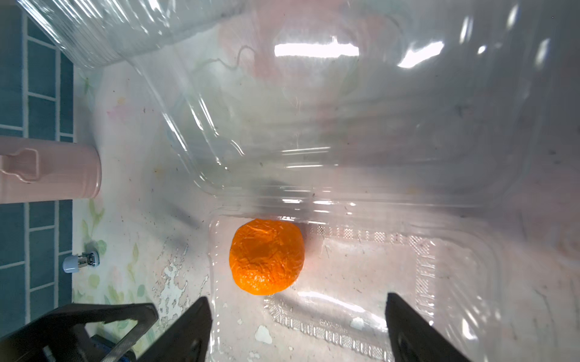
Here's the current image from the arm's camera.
Question: Gripper needs to go left or right to reach the orange at pixel [266, 252]?
Answer: left

Question: How far ahead of your fingertips is the orange at pixel [266, 252], counting only the way the gripper faces in centimetres? Just the number.
Answer: 3.9

